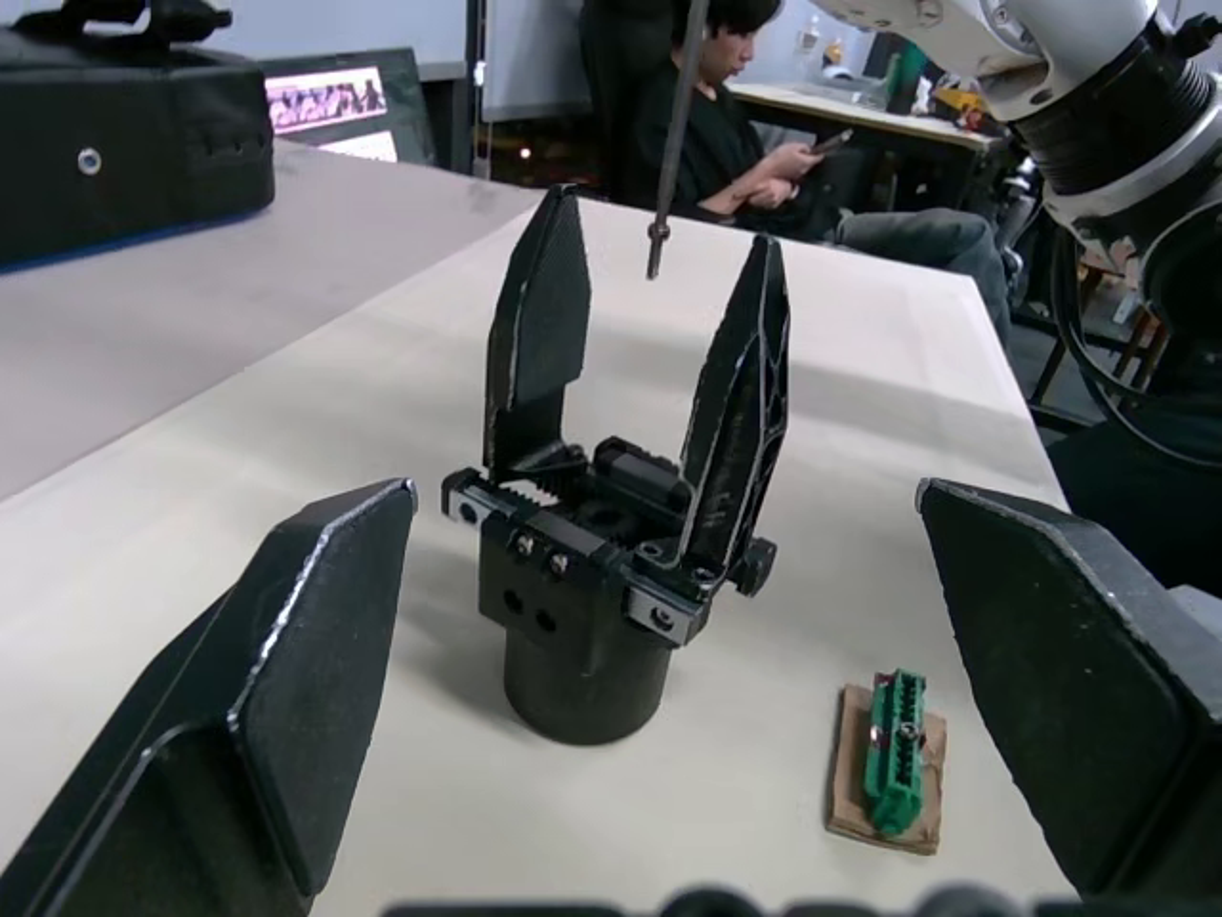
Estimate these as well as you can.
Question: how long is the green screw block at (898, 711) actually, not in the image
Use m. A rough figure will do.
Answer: Roughly 0.05 m at its longest.

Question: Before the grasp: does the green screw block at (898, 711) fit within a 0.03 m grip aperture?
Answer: yes

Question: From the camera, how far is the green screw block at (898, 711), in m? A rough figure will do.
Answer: It's roughly 0.21 m from the lens.

